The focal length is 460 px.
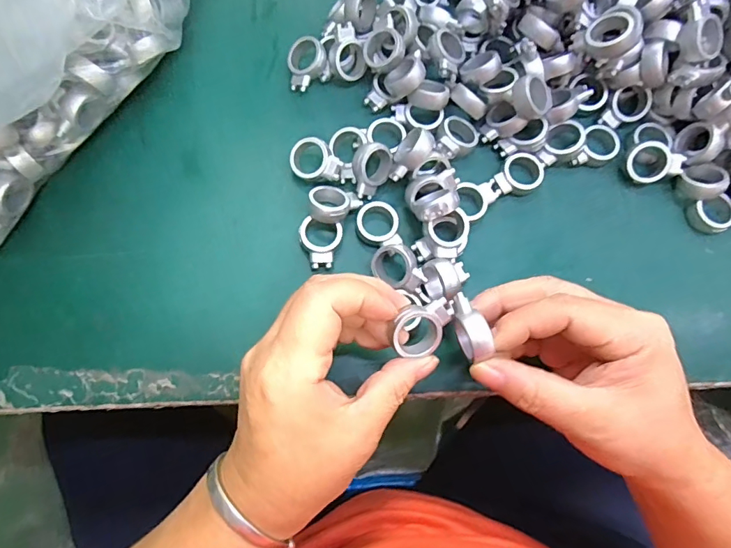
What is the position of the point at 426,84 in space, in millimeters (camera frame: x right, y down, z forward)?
(39, -124, 301)

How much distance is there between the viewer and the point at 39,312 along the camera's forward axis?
0.261 m

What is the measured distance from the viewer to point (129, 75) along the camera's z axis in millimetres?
272

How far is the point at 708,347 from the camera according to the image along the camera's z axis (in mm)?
291

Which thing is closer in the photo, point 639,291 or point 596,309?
point 596,309

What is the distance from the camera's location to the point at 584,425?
21.0 centimetres

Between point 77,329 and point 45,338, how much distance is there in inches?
0.71

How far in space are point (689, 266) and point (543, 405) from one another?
168 mm

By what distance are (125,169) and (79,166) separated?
2.8 cm

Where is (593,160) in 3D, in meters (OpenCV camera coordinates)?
(0.149, -0.075, 0.311)

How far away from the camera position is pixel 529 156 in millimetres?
303

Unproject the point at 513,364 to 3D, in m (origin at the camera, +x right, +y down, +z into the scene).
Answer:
(0.068, 0.042, 0.220)

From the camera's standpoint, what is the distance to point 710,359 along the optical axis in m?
0.290

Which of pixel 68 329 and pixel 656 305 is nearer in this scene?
pixel 68 329

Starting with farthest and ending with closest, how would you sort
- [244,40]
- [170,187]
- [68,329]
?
[244,40], [170,187], [68,329]

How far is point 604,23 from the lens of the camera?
285 millimetres

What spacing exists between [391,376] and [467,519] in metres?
0.203

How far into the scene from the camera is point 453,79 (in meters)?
0.306

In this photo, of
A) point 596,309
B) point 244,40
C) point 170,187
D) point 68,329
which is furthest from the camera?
point 244,40

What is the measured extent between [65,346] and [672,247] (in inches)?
14.97

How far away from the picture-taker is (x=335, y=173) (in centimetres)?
28.4

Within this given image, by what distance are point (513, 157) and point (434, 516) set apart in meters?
0.266

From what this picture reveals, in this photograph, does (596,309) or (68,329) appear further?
(68,329)
